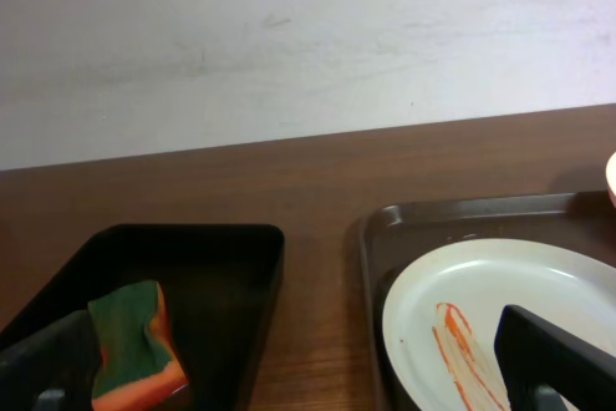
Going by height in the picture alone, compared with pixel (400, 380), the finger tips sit higher.
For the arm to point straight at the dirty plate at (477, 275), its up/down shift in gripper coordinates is 13.4 cm down.
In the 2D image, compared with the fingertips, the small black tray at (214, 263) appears higher.
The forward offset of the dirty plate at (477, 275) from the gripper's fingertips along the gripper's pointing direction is 19.0 cm.
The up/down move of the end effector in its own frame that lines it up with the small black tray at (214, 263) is 16.2 cm down.
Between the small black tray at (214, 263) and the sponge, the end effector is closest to the sponge.
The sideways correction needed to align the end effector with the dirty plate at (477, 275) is 14.3 cm to the right.
